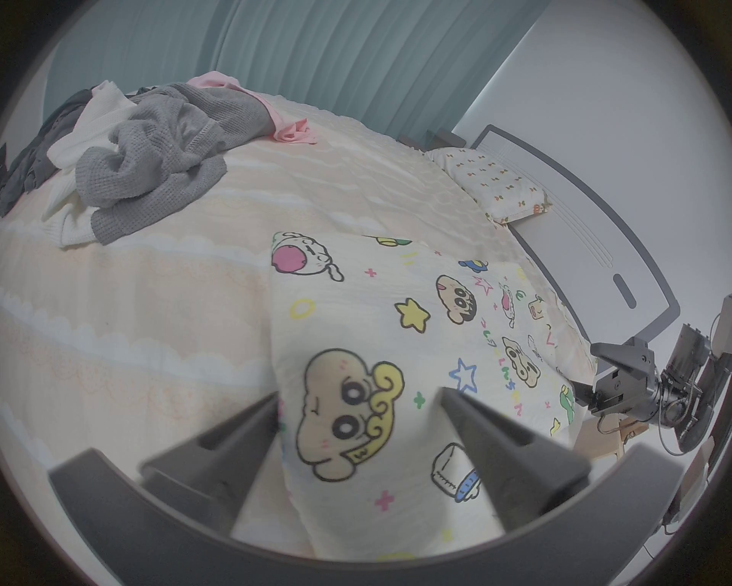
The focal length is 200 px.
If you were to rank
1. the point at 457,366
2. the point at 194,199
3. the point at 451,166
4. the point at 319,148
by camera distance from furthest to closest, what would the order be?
the point at 451,166
the point at 319,148
the point at 194,199
the point at 457,366

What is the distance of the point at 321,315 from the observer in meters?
0.089

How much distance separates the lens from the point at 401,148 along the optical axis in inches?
32.28

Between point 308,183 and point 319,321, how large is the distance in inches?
7.76

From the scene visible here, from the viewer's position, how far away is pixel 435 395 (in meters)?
0.090

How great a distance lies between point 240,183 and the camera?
164mm

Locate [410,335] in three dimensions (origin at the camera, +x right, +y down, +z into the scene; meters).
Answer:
(0.023, 0.022, 0.099)

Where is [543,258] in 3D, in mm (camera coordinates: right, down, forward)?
(848, -162, 731)

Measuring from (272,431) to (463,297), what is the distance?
149 millimetres

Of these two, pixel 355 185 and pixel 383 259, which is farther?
pixel 355 185

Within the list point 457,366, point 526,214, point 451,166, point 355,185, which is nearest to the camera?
point 457,366

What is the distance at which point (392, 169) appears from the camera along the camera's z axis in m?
0.427

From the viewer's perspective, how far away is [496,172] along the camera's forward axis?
2.668 feet

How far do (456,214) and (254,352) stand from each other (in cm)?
51.3

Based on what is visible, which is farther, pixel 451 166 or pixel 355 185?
pixel 451 166

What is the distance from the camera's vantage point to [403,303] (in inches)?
4.36

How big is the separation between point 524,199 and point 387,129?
1.080 meters

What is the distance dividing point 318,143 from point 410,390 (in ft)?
1.457

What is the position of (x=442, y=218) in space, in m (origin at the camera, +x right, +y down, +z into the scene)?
(0.152, -0.146, 0.361)

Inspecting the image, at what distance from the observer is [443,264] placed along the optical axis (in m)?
0.161

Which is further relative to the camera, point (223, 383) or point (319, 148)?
point (319, 148)

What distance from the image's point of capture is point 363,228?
20.0 cm

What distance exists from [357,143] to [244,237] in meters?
0.436
